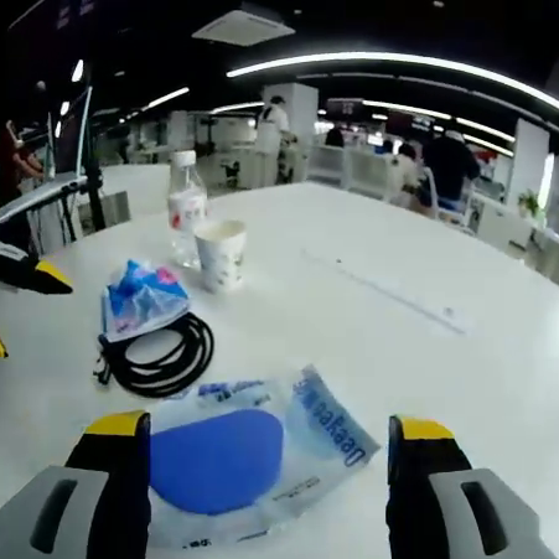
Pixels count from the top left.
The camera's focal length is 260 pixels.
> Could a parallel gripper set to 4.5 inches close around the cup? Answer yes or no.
Yes
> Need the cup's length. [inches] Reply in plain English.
3.8 inches end to end.
